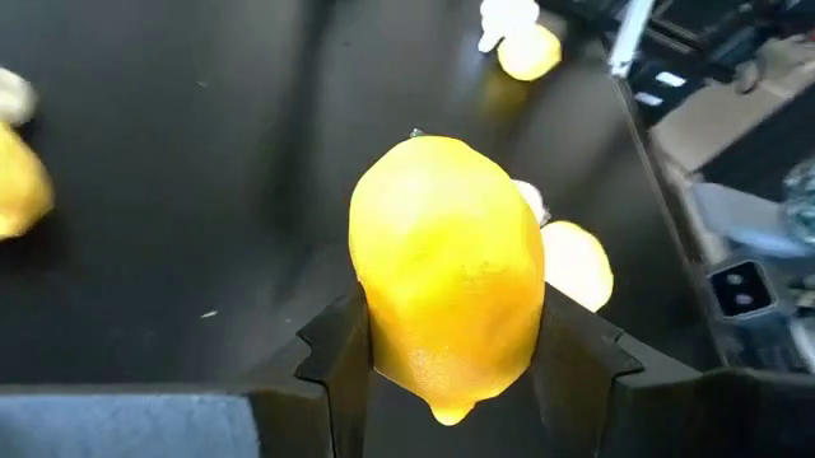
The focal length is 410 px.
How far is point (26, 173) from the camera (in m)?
0.174
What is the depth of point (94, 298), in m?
0.189
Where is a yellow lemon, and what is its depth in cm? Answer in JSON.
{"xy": [447, 275], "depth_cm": 8.6}
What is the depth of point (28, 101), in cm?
21.2
